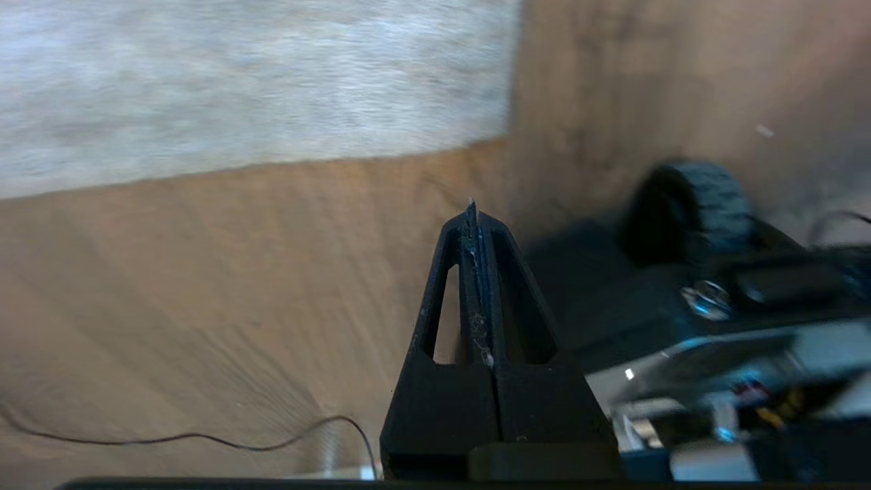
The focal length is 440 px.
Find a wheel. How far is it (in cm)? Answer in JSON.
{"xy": [691, 213], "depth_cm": 46.4}
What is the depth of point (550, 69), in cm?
43.2
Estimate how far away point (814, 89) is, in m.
0.486
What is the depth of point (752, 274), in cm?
38.2
